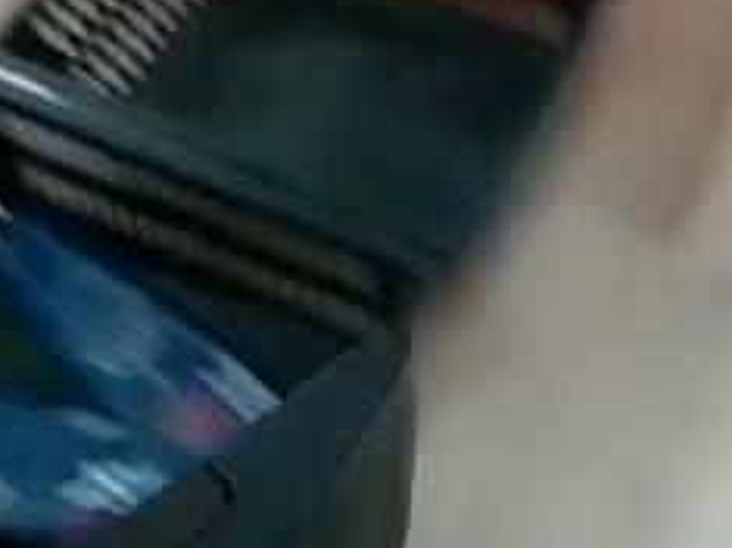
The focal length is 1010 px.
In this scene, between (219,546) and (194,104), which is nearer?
(219,546)

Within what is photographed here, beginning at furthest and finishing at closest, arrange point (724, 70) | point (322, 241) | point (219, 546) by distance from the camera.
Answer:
point (724, 70) > point (322, 241) > point (219, 546)

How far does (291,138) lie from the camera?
1.061ft

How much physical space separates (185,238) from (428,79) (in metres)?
0.096

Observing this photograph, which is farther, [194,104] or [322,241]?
[194,104]

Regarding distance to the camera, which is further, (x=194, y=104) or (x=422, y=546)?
(x=194, y=104)

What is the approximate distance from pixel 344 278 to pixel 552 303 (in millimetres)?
65

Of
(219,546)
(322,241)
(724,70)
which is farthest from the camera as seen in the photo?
(724,70)

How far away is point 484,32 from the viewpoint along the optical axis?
1.086 feet

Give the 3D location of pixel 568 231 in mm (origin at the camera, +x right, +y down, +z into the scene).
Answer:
(62, -13, 300)

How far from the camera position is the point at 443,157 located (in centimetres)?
31.5

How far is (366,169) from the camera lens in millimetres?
316

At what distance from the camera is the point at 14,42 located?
0.293 m

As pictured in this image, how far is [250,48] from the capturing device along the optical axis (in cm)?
34.1

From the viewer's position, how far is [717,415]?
270 millimetres

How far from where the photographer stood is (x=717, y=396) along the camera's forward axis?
27.2 centimetres

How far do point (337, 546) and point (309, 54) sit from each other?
279 millimetres

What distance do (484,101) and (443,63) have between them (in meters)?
0.020

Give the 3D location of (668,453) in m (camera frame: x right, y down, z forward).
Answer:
(0.082, 0.048, 0.268)

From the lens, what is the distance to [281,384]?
0.293m

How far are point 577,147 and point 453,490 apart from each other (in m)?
0.114

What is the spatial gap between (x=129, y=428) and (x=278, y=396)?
4.0cm

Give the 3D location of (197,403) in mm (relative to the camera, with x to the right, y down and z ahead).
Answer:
(-43, 34, 278)
